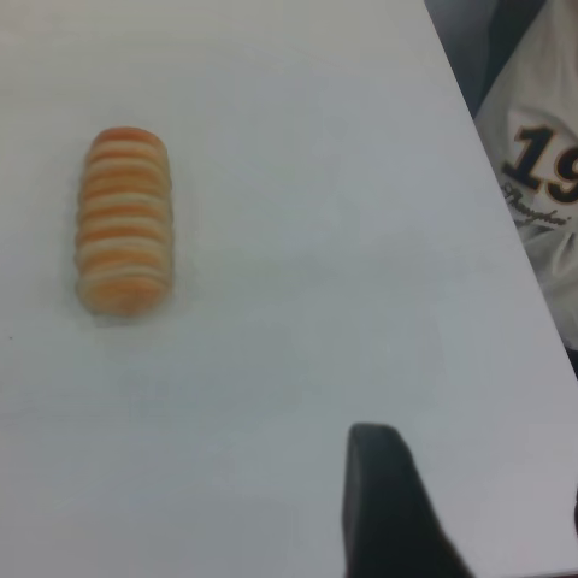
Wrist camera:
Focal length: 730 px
I'm trying to tell which is farther from the camera, the printed number at (543, 180) or the long bread at (124, 222). Use a full sentence. Answer: Of the pair the printed number at (543, 180) and the long bread at (124, 222), the one farther out is the printed number.
Can the hand, opened 1.4 inches, get around the long bread at (124, 222)? Yes or no? Answer: No.
Estimate the distance that separates the long bread at (124, 222) and the printed number at (543, 180). Round it. Use a full sentence. Answer: The estimated distance from the printed number at (543, 180) to the long bread at (124, 222) is 16 inches.
